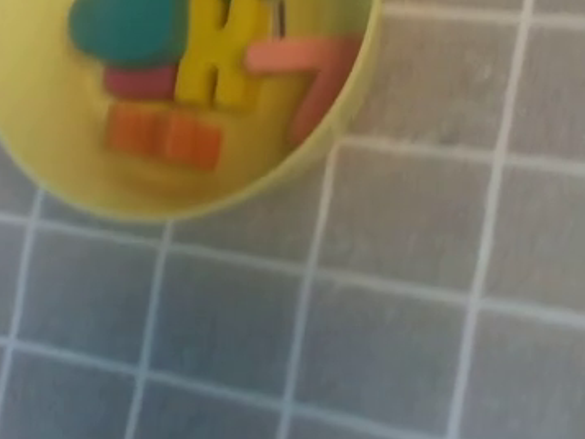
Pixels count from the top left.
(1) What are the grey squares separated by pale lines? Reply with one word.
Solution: Tiles
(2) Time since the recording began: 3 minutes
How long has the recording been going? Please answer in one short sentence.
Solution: The recording has been going for 3 minutes.
(3) Need depth of the yellow bowl at 177,174 from the camera. Round it.
Solution: 29cm.
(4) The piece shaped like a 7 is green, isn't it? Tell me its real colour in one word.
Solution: Pink
(5) How far does the camera sit from pixel 559,43? Round it.
Solution: 27cm.
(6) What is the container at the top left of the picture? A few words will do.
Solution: A yellow bowl
